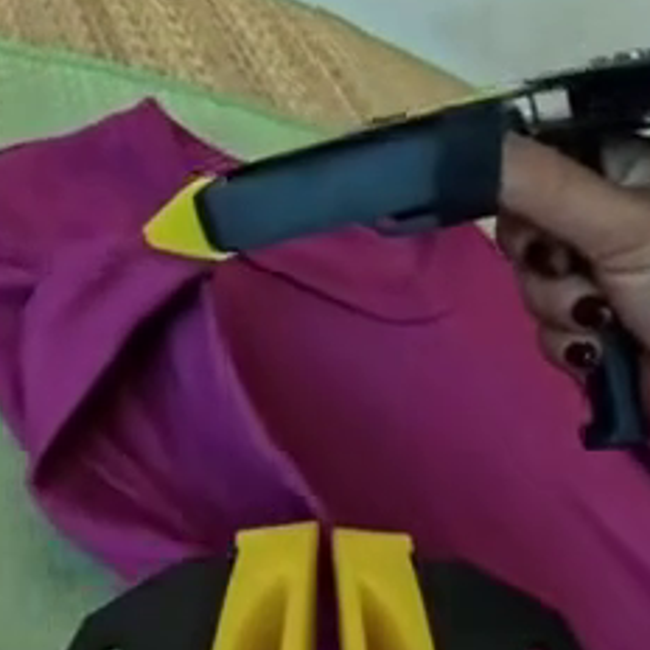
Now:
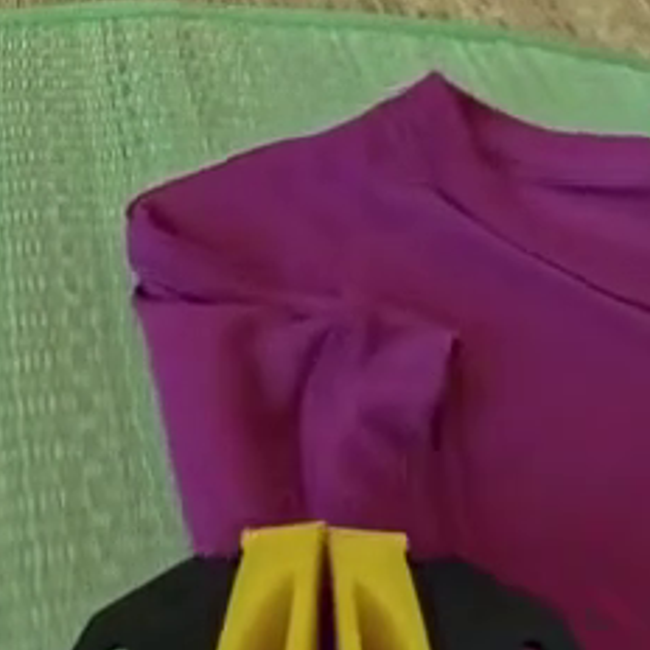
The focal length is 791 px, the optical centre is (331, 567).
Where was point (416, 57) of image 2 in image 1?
[132, 96]
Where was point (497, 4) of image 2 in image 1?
[209, 72]
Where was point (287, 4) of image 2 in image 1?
[29, 43]
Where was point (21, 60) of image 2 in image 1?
out of view
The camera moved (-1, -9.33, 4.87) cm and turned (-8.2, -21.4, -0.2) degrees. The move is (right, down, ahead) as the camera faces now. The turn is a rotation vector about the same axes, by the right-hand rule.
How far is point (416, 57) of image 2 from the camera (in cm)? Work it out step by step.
Same point in image 1: (132, 96)
Lens distortion: too large to triangulate
Estimated depth ≈ 35.8 cm
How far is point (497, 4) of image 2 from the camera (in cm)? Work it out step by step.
Same point in image 1: (209, 72)
Lens distortion: too large to triangulate
Estimated depth ≈ 41.4 cm
